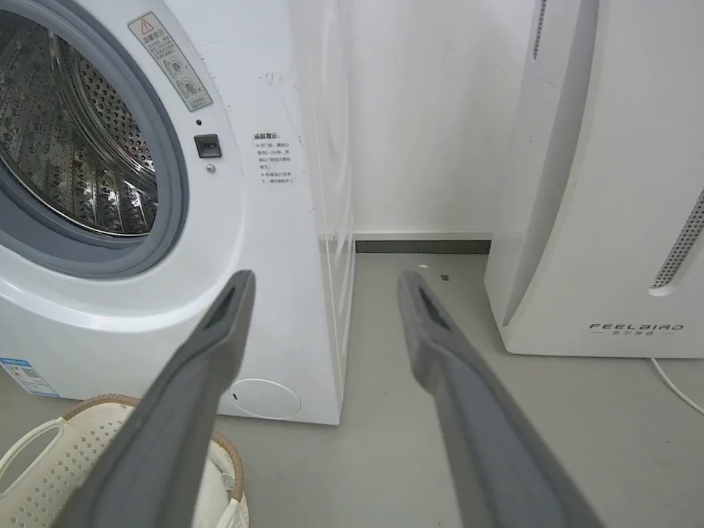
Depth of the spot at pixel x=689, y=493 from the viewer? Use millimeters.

Around 512 millimeters.

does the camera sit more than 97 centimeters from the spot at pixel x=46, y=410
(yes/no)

no

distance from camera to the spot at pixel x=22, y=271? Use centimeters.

Close to 45.9 centimeters.

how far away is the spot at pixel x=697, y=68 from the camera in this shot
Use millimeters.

I'd say 383 millimeters.

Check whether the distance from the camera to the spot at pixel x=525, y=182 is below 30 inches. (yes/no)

yes

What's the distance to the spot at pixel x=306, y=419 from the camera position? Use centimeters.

The camera is 58.2 centimeters from the spot at pixel x=306, y=419.

